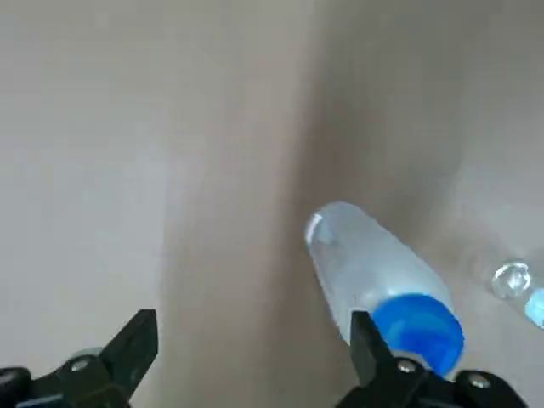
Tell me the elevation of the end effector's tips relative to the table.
About 0.287 m.
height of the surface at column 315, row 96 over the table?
About 0.000 m.
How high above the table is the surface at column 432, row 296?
About 0.239 m.
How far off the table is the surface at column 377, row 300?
About 0.235 m.
